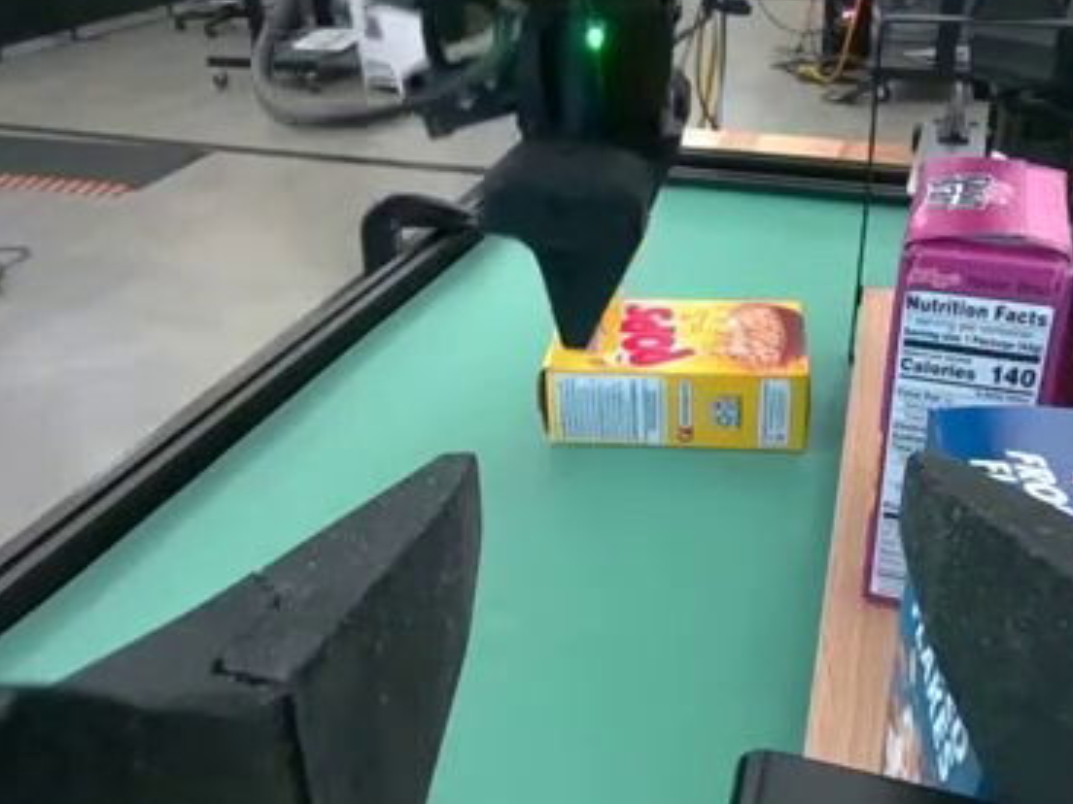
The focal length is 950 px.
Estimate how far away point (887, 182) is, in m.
0.690
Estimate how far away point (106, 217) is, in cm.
257.6
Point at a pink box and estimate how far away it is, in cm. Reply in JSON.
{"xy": [986, 263], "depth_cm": 23.3}
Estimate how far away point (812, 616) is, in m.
0.351
